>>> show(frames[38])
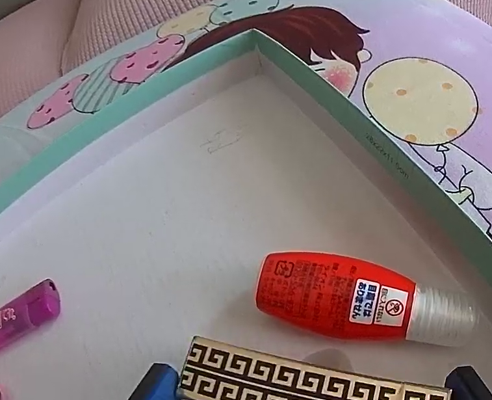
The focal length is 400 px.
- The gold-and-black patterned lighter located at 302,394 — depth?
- 100 mm
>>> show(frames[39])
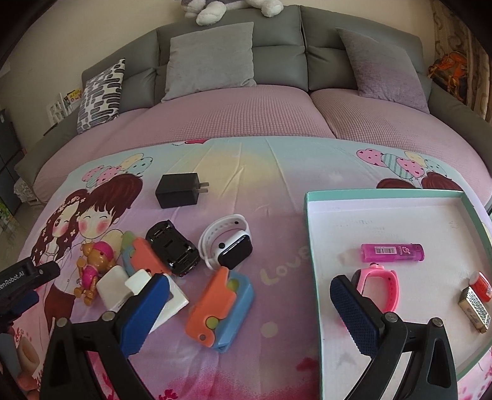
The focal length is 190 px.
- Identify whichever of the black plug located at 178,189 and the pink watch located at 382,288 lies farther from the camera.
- the black plug
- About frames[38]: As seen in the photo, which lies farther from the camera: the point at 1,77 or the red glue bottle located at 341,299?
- the point at 1,77
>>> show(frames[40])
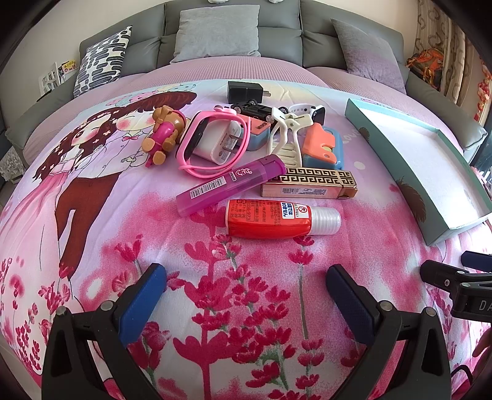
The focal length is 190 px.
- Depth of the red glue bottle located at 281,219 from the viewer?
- 110 mm
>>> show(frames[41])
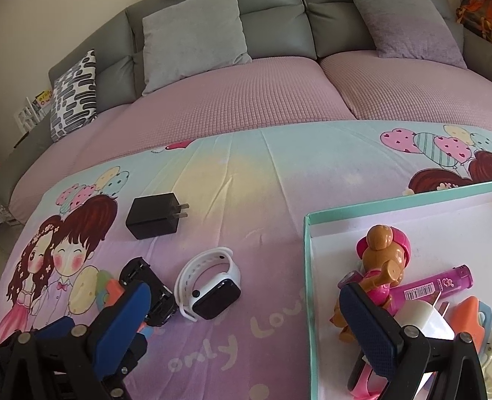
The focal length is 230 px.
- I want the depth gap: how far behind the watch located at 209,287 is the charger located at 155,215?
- 71 mm
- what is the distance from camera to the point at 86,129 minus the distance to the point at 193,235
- 545 mm
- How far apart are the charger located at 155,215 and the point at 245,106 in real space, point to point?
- 290 mm
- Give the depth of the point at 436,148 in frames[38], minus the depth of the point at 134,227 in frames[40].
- 44 mm
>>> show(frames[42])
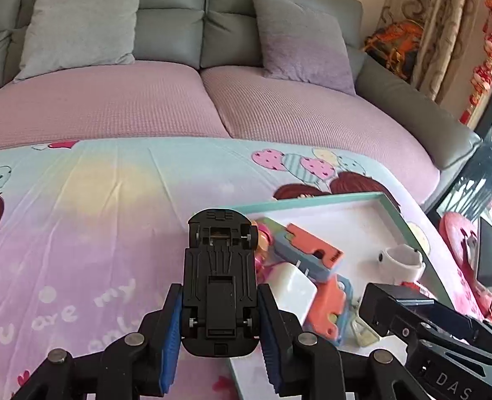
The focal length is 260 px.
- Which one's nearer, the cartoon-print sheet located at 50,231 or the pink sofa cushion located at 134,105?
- the cartoon-print sheet
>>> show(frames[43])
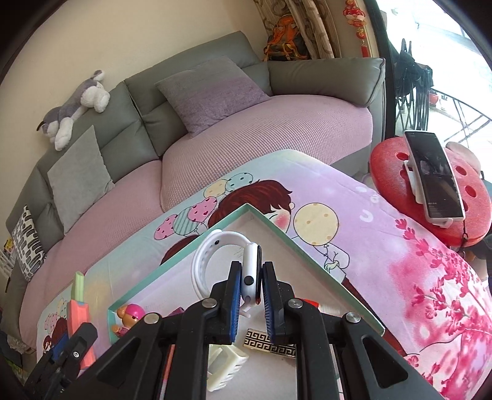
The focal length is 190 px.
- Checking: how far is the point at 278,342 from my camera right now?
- 66 mm
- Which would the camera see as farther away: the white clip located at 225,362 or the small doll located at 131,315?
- the small doll
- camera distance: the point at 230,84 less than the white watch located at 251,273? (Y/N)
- N
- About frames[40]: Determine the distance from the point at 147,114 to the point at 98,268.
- 234 mm
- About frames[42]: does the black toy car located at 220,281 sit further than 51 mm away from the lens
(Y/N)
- Y
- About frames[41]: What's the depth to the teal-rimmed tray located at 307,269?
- 139 mm
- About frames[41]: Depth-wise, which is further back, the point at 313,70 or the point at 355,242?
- the point at 313,70
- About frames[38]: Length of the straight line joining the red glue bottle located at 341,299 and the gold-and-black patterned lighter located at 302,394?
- 35 mm
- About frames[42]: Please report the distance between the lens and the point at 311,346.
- 71 mm
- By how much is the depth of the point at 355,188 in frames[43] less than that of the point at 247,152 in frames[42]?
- 149 mm
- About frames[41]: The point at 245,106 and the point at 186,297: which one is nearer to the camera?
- the point at 186,297
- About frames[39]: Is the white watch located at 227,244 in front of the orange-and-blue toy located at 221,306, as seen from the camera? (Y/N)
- N
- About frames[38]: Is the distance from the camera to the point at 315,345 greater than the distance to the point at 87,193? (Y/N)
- N
